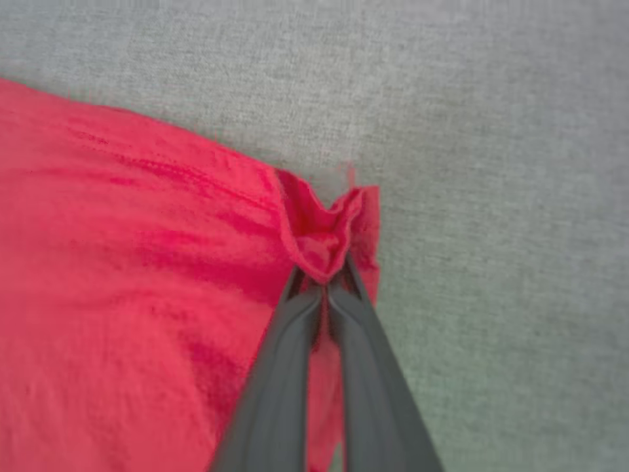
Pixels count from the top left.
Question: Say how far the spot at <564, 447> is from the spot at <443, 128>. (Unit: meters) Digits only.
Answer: 0.125

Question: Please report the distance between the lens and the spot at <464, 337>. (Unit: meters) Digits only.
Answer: 0.114

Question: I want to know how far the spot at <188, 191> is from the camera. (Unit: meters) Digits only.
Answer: 0.122

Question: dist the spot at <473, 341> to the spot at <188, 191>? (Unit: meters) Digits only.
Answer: 0.119

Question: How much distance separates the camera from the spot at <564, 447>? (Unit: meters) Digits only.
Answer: 0.111

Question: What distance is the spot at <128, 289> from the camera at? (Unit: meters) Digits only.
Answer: 0.122

